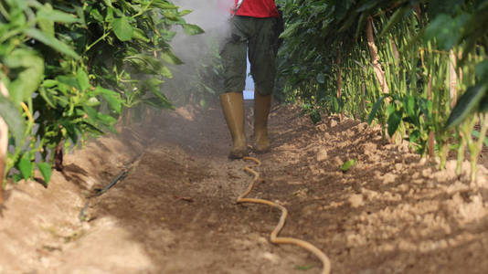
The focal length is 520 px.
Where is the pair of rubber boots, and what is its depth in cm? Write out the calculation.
Location: (238, 122)
Endpoints: (241, 92), (248, 153)
Apparent span = sqrt((248 - 241)**2 + (153 - 92)**2) = 61 px
Real span ~ 35.6 cm
Distance from the camera = focal length * real span / apparent span = 520 * 35.6 / 61 = 303.5 cm
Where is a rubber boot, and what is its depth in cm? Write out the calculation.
Location: (235, 122)
Endpoints: (230, 92), (239, 158)
Apparent span = sqrt((239 - 230)**2 + (158 - 92)**2) = 67 px
Real span ~ 38.4 cm
Distance from the camera = focal length * real span / apparent span = 520 * 38.4 / 67 = 298.0 cm
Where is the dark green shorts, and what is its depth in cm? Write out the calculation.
Location: (257, 54)
Endpoints: (241, 91), (254, 17)
Apparent span = sqrt((254 - 241)**2 + (91 - 17)**2) = 75 px
Real span ~ 44.0 cm
Distance from the camera = focal length * real span / apparent span = 520 * 44.0 / 75 = 305.1 cm
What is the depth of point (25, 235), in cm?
161.1
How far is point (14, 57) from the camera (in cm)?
153.0
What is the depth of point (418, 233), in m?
1.605
